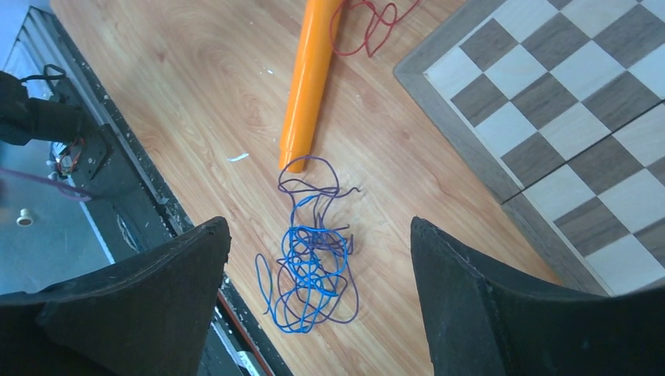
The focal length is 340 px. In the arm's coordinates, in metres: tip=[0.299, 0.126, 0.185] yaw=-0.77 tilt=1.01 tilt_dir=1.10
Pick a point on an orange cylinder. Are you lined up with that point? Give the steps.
Orange cylinder: pixel (314, 46)
Going straight down, the gripper lands at: (405, 216)
Gap right in the image ≈ -0.075 m
Gap up in the image ≈ 0.162 m
Image right, in the arm's axes = (cos(yaw), sin(yaw)) = (cos(-0.77), sin(-0.77)) = (0.718, -0.696)
Image up, in the arm's axes = (-sin(yaw), cos(yaw)) = (0.696, 0.718)
Move = gap right × image right + gap up × image up = -0.075 × (0.718, -0.696) + 0.162 × (0.696, 0.718) = (0.059, 0.169) m
Target = tip + move = (0.299, 0.126) + (0.059, 0.169) = (0.358, 0.295) m
Length of the move = √(0.059² + 0.169²) = 0.179 m
Lined up (within 0.02 m)? 0.179 ≥ 0.02, so no
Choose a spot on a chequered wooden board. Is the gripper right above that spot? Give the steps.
Chequered wooden board: pixel (548, 80)
Going straight down, the gripper lands at: (405, 216)
Gap right in the image ≈ 0.112 m
Gap up in the image ≈ 0.099 m
Image right, in the arm's axes = (cos(yaw), sin(yaw)) = (cos(-0.77), sin(-0.77)) = (0.718, -0.696)
Image up, in the arm's axes = (-sin(yaw), cos(yaw)) = (0.696, 0.718)
Move = gap right × image right + gap up × image up = 0.112 × (0.718, -0.696) + 0.099 × (0.696, 0.718) = (0.149, -0.007) m
Target = tip + move = (0.299, 0.126) + (0.149, -0.007) = (0.448, 0.119) m
Length of the move = √(0.149² + (-0.007)²) = 0.149 m
Lined up (within 0.02 m)? 0.149 ≥ 0.02, so no
